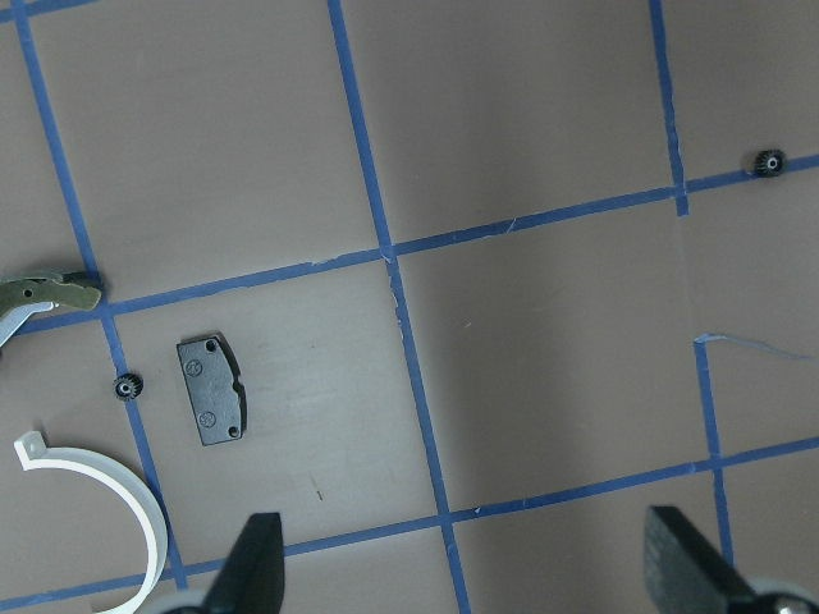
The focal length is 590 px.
Question: need to line up on the small black toothed bearing gear located at (769, 165), how much each way
I need it in mm. Positive means right and down.
Answer: 269, -136

